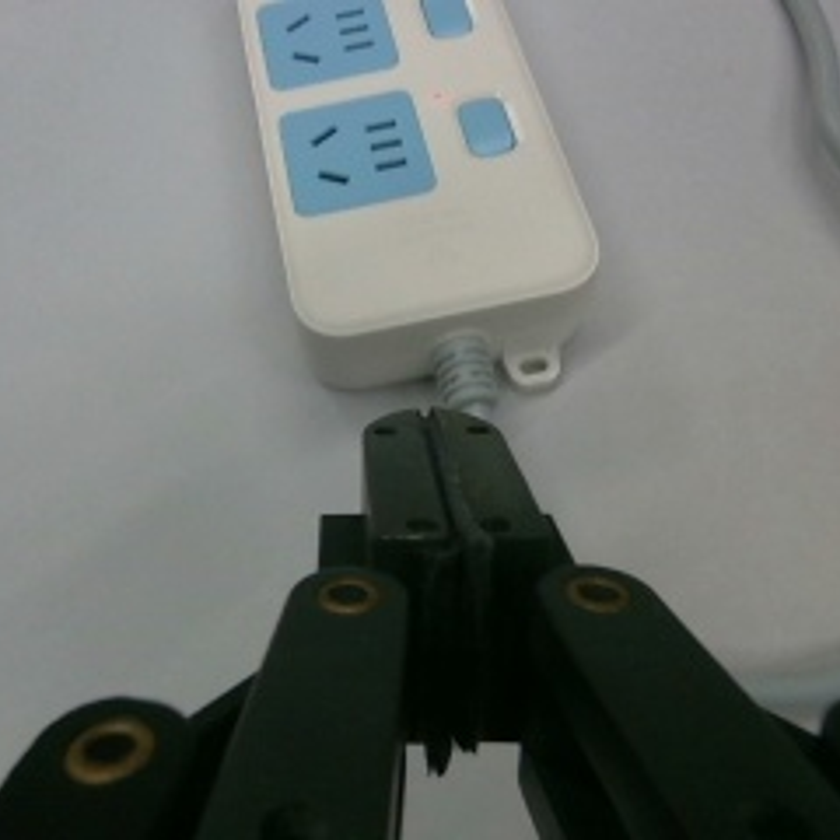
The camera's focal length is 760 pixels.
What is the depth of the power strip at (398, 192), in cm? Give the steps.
True span: about 7.0 cm
Edges: (275, 214), (565, 164)
Apparent span = sqrt((565 - 275)^2 + (214 - 164)^2) = 294 px
Distance = focal length * true span / apparent span = 760 * 7.0 / 294 = 18.1 cm
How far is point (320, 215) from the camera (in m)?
0.18
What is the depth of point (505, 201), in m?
0.18
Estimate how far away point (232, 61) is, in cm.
24.5
